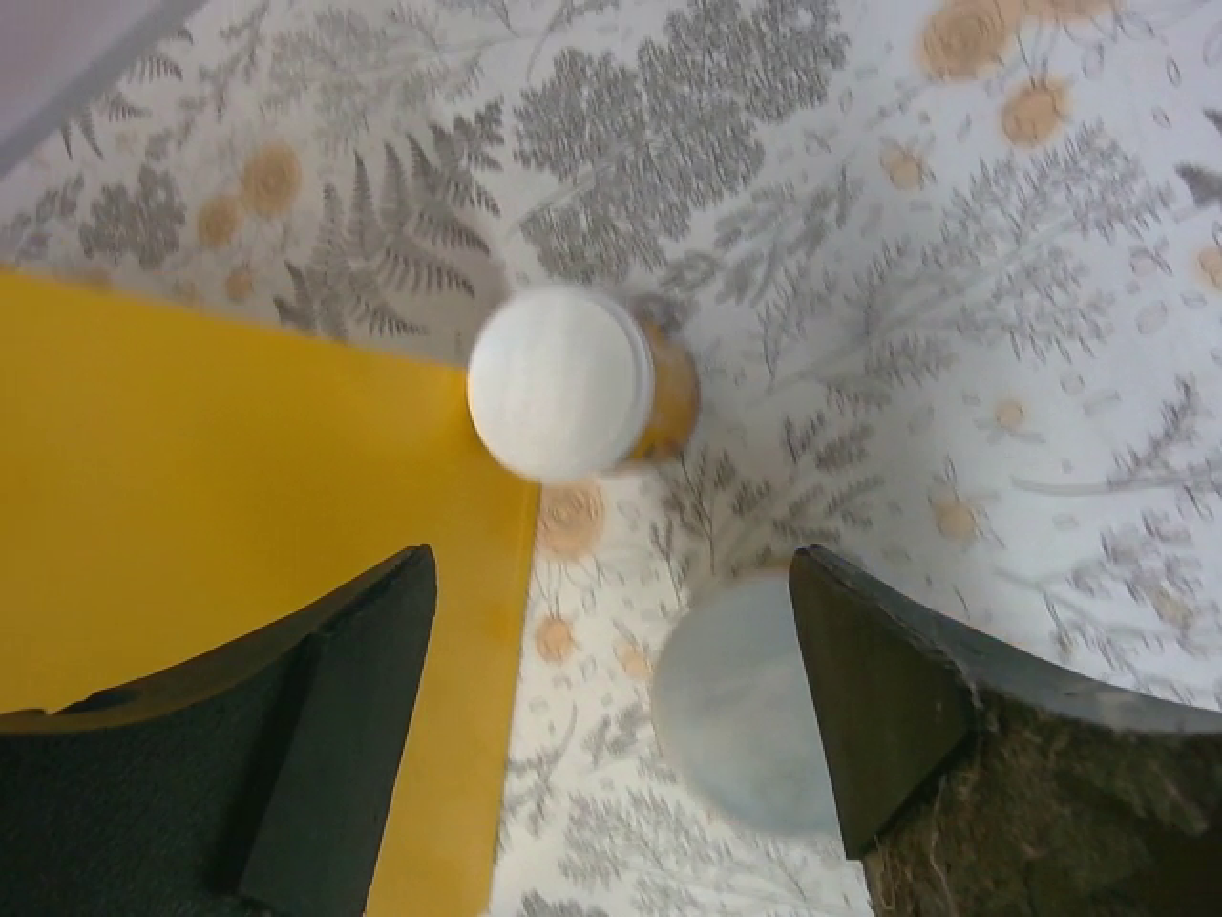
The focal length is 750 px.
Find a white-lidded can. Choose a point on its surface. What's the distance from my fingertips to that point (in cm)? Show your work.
Where the fingertips would meet: at (614, 560), depth ≈ 14.9 cm
White-lidded can: at (558, 377), depth ≈ 24.6 cm
Ahead = object depth − fingertip depth = 24.6 − 14.9 = 9.7 cm
Right of the fingertips ≈ -1.9 cm
Down from the fingertips ≈ -4.8 cm
Total distance = √(ahead² + right² + down²) = √(9.7² + (-1.9)² + (-4.8)²) = 11.0 cm
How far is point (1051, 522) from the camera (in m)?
0.261
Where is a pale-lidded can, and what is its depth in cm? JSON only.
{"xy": [751, 700], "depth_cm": 21.2}
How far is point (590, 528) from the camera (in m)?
0.322
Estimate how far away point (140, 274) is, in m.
0.419
